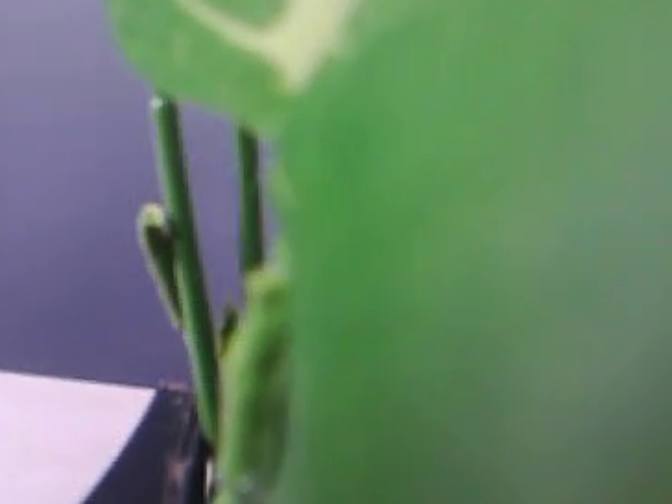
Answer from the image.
What depth does the camera see the spot at x=84, y=287 at?
Answer: 866 millimeters
So how far away from us is the spot at x=72, y=93 in this picture?
Answer: 735 millimeters
What's the depth of the spot at x=61, y=98 in this frame?
Answer: 738 millimeters
how far away is the spot at x=139, y=104 from the camera in this shot
Answer: 747 millimeters
how far away is the spot at x=65, y=312 from the camera in this shot
Answer: 883 millimeters
Can you measure the spot at x=65, y=312 to the spot at x=84, y=287?
Answer: 39 millimeters
